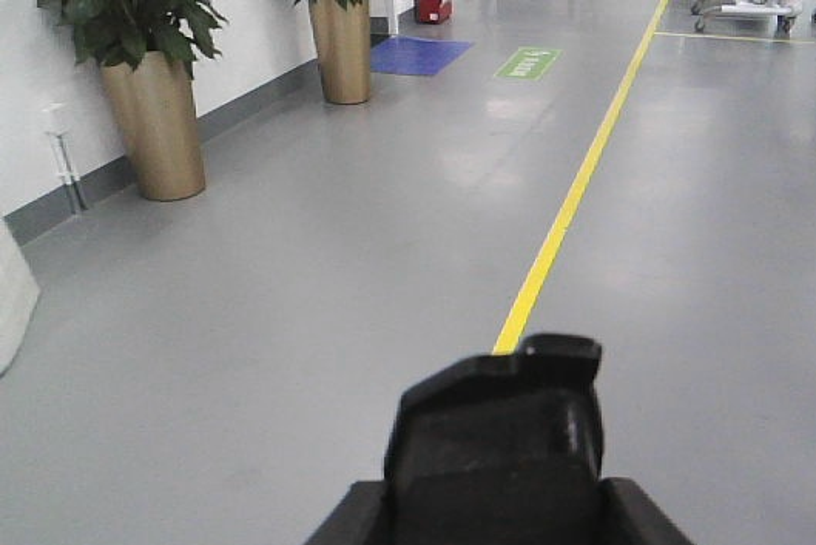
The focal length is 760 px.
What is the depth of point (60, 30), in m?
2.531
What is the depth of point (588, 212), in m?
2.799
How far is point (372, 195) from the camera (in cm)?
290.9
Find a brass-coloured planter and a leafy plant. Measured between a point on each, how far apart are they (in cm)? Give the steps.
Brass-coloured planter: at (151, 101), depth ≈ 266.0 cm
Leafy plant: at (114, 31), depth ≈ 245.9 cm
Difference across the image ≈ 16.1 cm
Depth difference = 266.0 - 245.9 = 20.1 cm
Straight-line distance = sqrt(difference across the image^2 + depth difference^2) = sqrt(16.1^2 + 20.1^2) = 25.8 cm
